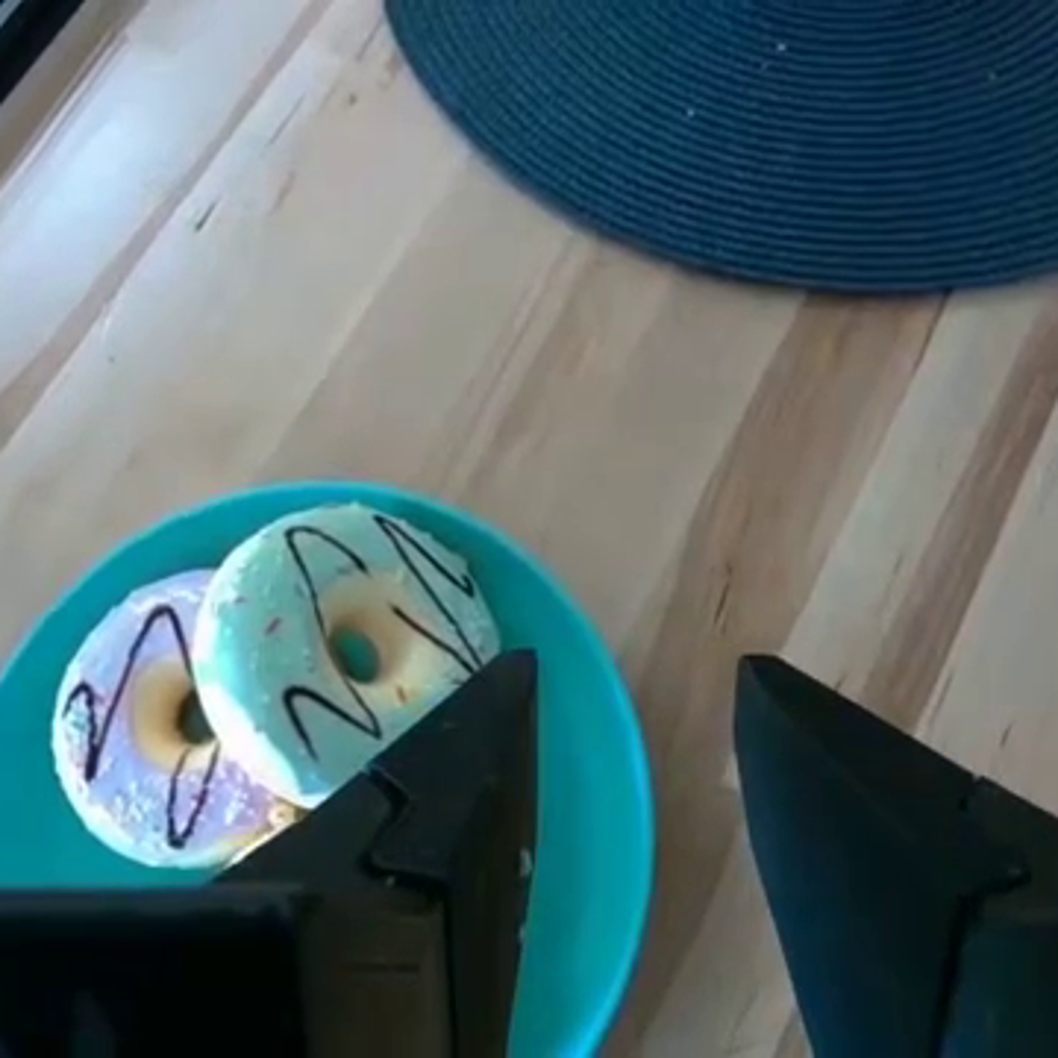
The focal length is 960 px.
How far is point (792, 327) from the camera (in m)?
0.32
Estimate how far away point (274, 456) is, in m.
0.32
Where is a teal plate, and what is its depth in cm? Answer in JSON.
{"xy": [16, 841], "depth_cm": 26.8}
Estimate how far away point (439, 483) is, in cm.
31.2
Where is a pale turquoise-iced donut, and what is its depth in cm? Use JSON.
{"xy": [342, 618], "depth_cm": 25.5}
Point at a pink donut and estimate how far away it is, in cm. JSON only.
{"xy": [171, 806], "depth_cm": 25.4}
